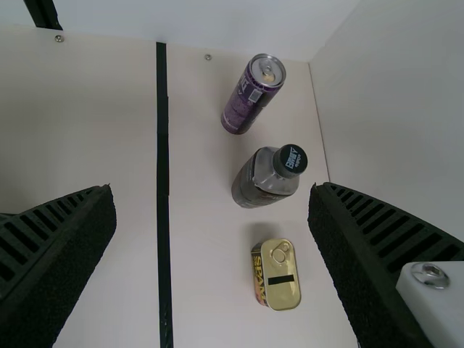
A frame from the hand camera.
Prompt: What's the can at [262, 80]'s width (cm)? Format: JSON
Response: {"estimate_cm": 5.2}

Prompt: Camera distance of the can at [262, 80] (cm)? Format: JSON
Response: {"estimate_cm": 38.4}

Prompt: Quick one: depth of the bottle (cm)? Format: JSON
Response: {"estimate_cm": 36.3}

